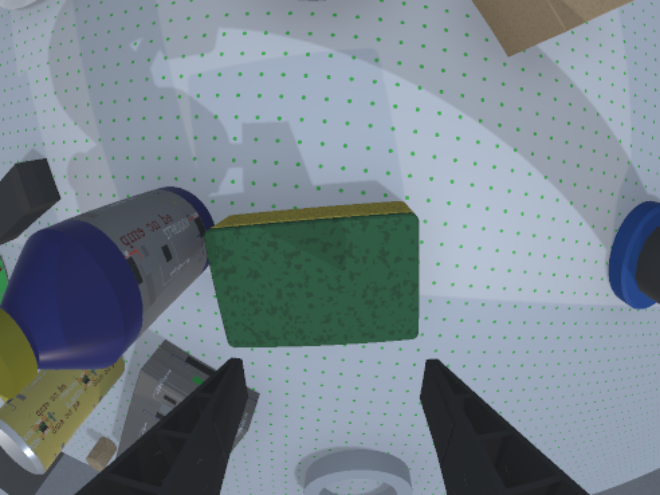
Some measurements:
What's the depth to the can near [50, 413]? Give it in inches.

6 in

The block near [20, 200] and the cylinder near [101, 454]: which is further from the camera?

the cylinder

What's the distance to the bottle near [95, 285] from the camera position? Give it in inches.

4 in

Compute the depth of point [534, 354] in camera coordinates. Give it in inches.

9 in

